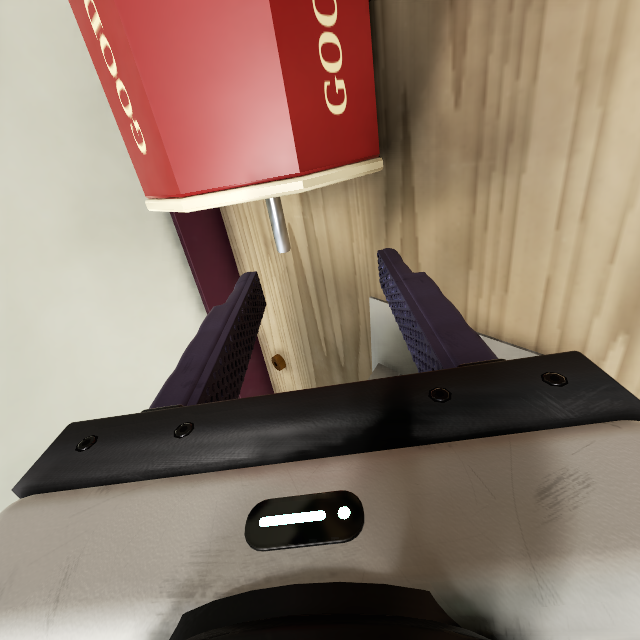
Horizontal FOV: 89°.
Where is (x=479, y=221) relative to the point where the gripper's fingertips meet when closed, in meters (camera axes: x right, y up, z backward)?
(0.113, 0.043, -0.023)

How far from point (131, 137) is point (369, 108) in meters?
0.145

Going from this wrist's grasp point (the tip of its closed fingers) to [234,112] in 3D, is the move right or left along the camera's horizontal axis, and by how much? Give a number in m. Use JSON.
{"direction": "left", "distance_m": 0.042}

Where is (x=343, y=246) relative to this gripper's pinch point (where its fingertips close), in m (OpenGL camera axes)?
(0.025, 0.051, -0.135)

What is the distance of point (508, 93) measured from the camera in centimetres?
18.8

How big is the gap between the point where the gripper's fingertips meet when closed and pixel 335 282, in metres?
0.173

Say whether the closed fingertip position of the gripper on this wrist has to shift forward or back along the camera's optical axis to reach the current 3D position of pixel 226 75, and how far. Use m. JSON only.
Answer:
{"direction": "back", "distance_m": 0.052}

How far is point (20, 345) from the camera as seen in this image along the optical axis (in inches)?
16.08

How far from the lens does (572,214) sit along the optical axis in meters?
0.190

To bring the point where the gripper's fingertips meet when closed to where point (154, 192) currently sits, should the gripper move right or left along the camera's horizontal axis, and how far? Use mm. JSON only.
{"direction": "left", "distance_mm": 107}

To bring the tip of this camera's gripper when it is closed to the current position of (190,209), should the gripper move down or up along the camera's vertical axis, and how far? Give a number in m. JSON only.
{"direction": "up", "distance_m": 0.036}

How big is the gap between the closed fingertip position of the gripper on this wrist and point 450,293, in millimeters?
127

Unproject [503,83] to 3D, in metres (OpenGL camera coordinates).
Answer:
(0.105, 0.136, -0.187)

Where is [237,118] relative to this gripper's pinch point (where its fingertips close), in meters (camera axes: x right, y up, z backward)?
(-0.041, 0.074, 0.044)

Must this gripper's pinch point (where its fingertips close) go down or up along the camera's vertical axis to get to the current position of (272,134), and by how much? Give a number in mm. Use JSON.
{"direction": "up", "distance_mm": 67}

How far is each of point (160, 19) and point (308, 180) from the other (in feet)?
0.305

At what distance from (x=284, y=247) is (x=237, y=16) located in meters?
0.146

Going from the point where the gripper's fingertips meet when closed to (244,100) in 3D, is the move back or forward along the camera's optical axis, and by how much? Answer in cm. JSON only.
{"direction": "back", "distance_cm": 4.8}

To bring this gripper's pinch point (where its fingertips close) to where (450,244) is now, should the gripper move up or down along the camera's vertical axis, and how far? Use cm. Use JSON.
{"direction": "up", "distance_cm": 3.2}

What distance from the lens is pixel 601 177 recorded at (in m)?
0.174
